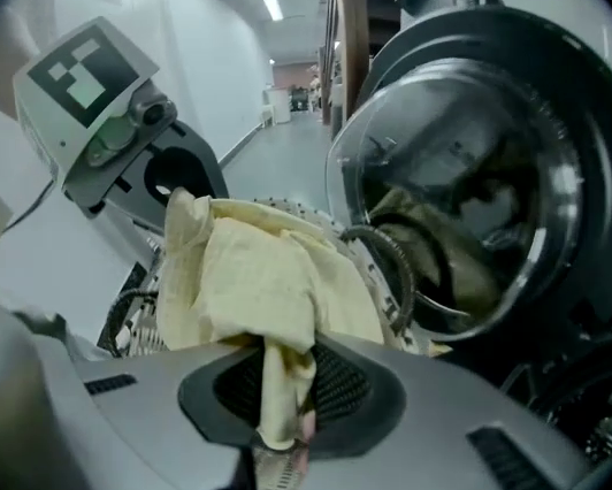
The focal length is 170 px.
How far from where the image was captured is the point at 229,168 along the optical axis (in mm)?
1645

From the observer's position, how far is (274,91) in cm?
291.5

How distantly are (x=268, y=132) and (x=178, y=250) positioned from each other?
3222mm

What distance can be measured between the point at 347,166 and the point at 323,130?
8.888 feet

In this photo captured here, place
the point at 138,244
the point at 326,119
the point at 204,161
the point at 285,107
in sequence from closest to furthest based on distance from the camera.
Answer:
the point at 204,161 → the point at 138,244 → the point at 326,119 → the point at 285,107

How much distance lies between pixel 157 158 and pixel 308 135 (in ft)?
8.64

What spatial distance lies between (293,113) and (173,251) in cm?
456.4

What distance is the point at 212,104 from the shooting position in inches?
56.87

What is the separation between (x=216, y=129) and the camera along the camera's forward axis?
5.136 ft

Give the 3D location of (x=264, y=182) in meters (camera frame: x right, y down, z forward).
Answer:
(-0.338, -0.512, 1.341)

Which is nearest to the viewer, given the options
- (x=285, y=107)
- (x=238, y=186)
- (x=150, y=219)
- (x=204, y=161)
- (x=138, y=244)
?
(x=150, y=219)

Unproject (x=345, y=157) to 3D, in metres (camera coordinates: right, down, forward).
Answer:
(0.058, -0.126, 0.233)

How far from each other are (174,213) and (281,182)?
4.267ft

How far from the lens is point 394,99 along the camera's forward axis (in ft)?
0.49

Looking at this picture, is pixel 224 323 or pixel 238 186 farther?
pixel 238 186

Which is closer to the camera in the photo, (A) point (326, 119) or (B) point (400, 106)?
(B) point (400, 106)

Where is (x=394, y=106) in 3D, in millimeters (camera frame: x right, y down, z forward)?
(101, -155, 154)

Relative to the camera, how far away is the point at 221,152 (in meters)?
1.66

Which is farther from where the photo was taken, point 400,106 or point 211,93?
point 211,93

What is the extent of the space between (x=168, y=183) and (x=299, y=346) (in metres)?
0.18

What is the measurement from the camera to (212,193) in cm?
14.0

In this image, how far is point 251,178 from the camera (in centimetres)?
140.9

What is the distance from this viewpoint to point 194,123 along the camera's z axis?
124.6cm
